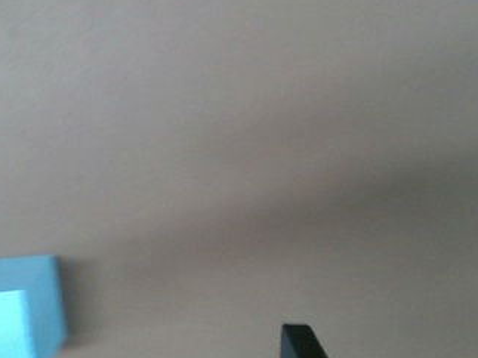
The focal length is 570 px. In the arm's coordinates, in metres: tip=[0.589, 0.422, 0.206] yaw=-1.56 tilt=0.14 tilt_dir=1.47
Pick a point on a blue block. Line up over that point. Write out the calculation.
Blue block: pixel (0, 315)
Where the gripper would land: (178, 186)
Gap right in the image ≈ -0.097 m
Gap up in the image ≈ -0.063 m
Image right, in the arm's axes = (cos(yaw), sin(yaw)) = (cos(-1.56), sin(-1.56)) = (0.011, -1.000)
Image up, in the arm's axes = (-sin(yaw), cos(yaw)) = (1.000, 0.011)
Move = gap right × image right + gap up × image up = -0.097 × (0.011, -1.000) + (-0.063) × (1.000, 0.011) = (-0.064, 0.096) m
Target = tip + move = (0.589, 0.422) + (-0.064, 0.096) = (0.525, 0.518) m
Distance to move = √((-0.064)² + 0.096²) = 0.115 m
Already lined up (within 0.02 m)? 0.115 ≥ 0.02, so no
